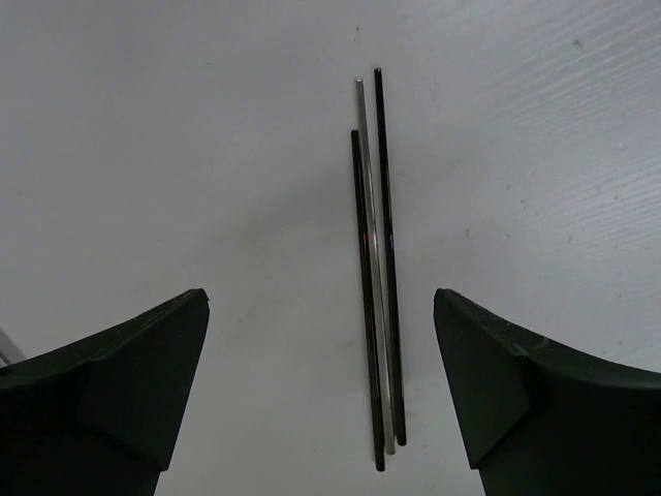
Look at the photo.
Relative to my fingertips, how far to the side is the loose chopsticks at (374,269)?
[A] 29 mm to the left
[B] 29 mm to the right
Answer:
B
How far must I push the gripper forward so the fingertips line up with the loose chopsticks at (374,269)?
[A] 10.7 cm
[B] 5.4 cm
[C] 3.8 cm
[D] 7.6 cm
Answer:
B
